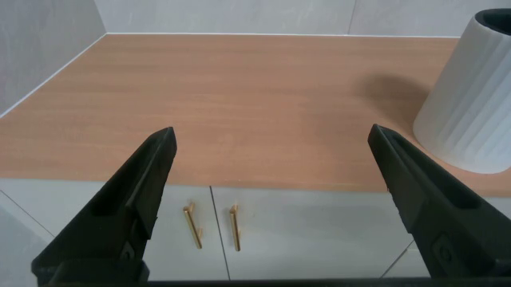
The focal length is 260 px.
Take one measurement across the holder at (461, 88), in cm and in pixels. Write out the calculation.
Actual size: about 20.9 cm
Edges: (461, 35), (461, 168)
Size in pixels = 168 - 35 = 133 px
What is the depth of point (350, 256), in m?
0.634
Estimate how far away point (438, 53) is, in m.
0.771
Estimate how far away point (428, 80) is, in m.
0.655
